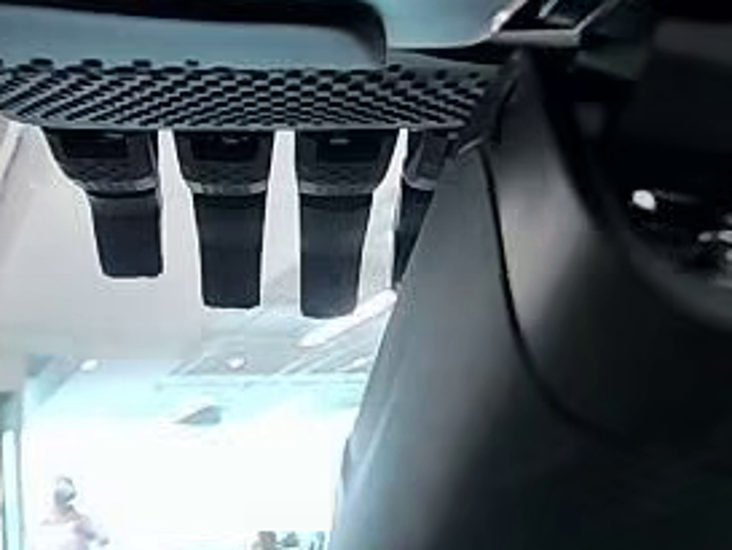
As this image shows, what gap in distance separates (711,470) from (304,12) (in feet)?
0.148

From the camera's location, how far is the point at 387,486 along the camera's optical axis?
7.6 cm

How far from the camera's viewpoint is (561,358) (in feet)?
0.194

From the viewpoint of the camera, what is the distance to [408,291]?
0.246ft

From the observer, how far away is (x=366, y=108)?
8.5cm

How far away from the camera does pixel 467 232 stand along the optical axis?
0.065 meters

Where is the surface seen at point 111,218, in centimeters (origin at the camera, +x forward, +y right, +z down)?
(13.4, -4.4, -1.0)

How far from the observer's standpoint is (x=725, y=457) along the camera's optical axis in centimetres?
6.0

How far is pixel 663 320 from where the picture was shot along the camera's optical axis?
0.056 metres

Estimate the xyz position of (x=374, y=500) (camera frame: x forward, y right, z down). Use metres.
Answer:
(0.078, 0.001, 0.021)

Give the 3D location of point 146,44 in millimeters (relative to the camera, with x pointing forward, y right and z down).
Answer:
(68, -19, -20)

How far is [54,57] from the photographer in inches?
2.77

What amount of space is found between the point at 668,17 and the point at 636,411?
2.6 cm

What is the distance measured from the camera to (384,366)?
0.079m
